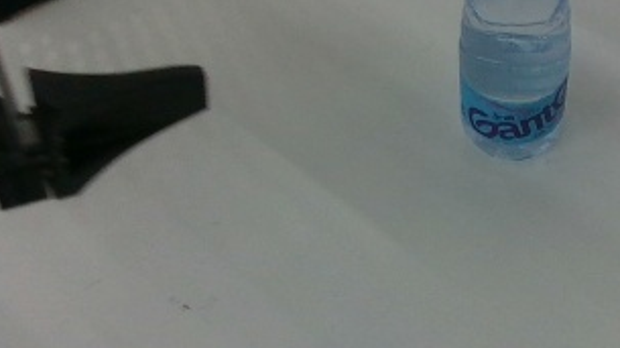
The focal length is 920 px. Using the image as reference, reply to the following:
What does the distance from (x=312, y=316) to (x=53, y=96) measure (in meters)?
0.217

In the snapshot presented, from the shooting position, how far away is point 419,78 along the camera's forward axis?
2.012 feet

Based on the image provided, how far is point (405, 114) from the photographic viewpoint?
1.953 feet

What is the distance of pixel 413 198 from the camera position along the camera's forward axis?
55.8 centimetres

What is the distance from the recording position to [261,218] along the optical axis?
565 millimetres

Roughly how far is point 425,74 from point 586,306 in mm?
196

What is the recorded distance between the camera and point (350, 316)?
0.519 metres

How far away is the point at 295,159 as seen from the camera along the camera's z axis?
0.585 meters

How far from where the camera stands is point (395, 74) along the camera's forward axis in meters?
0.617

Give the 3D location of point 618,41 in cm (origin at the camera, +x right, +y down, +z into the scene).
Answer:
(21.0, -9.1, 61.4)

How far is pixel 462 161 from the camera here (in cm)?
56.8

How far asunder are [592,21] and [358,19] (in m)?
0.162

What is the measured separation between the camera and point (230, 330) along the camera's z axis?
52.5 cm

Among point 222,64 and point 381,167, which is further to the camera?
point 222,64

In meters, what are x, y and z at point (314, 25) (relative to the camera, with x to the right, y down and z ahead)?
(0.003, -0.103, 0.652)

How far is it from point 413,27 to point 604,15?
13.3cm

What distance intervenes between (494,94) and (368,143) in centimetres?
9.2

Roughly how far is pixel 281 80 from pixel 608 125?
0.218 metres

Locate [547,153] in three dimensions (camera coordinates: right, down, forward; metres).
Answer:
(0.149, -0.013, 0.566)

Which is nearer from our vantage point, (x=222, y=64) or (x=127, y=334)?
(x=127, y=334)

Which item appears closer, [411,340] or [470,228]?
[411,340]

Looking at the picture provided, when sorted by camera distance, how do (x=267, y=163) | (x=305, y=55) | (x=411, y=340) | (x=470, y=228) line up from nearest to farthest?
1. (x=411, y=340)
2. (x=470, y=228)
3. (x=267, y=163)
4. (x=305, y=55)

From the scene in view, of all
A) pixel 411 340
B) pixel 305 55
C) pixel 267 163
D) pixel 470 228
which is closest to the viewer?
pixel 411 340
